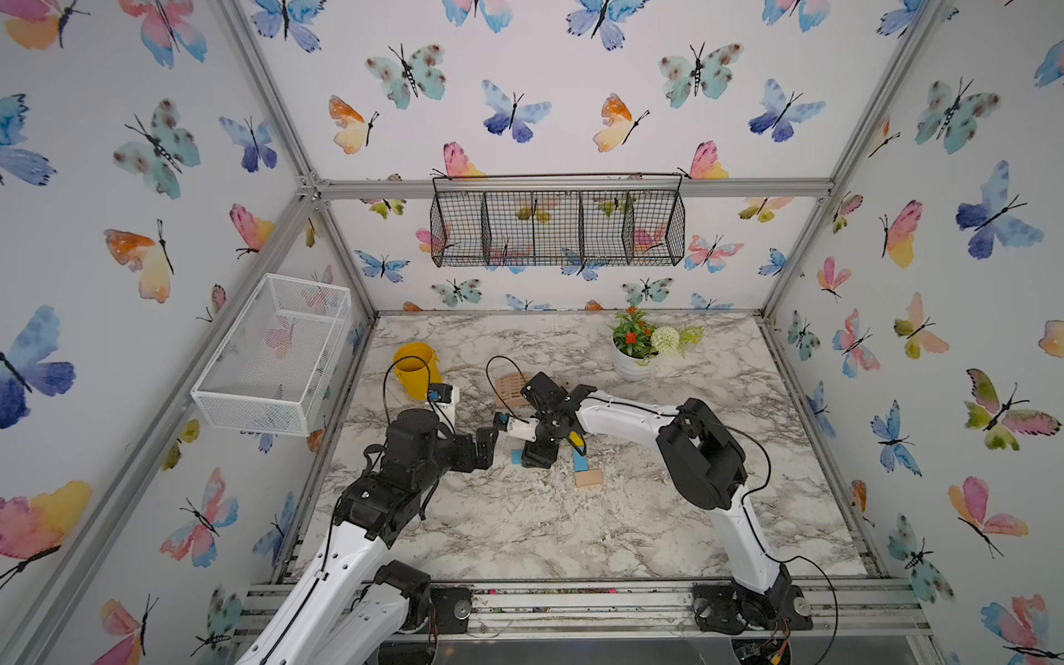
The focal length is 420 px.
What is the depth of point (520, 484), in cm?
90.8
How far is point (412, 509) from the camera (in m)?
0.548
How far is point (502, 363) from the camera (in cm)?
111.8
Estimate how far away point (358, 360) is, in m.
1.186
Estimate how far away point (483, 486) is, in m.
0.906
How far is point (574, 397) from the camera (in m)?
0.734
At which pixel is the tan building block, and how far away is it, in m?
(587, 476), 0.908 m
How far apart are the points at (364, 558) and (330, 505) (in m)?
0.480
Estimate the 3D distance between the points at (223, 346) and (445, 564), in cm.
54.4
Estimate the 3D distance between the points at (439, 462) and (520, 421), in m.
0.247
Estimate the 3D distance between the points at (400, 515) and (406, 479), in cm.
5.0
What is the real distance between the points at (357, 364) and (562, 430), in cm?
72.7
